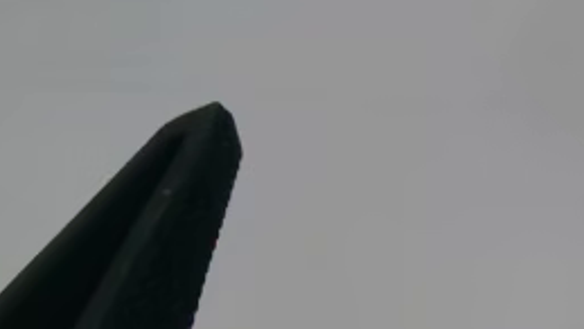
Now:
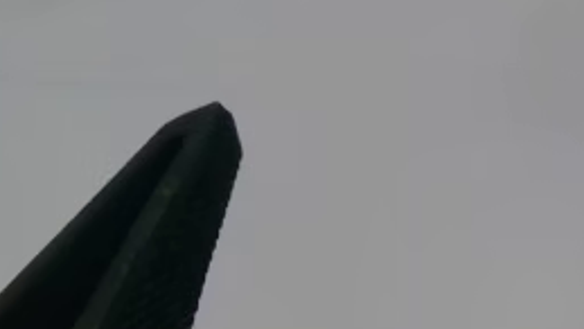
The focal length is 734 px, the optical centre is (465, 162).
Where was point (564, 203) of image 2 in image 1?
[566, 204]
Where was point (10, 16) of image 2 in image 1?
[6, 15]
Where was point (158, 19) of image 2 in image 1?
[157, 17]
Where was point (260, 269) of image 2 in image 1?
[258, 271]
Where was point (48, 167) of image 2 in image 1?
[45, 168]
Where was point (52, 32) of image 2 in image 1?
[50, 31]
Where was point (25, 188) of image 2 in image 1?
[22, 188]
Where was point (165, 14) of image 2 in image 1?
[163, 12]
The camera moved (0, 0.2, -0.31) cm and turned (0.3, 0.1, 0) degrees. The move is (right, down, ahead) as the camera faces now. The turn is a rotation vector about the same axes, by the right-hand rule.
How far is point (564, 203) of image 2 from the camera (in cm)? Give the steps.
In image 1: (566, 204)
Lens distortion: small
Without the rotation = (566, 204) rotated by (-0.3, -0.1, 0) degrees = (565, 208)
Disparity in y = 208 - 203 = 5 px, too small to triangulate
Depth by eye: about 31.6 cm
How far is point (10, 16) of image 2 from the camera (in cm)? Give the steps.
In image 1: (6, 15)
Lens distortion: too large to triangulate
Depth by eye: about 37.7 cm
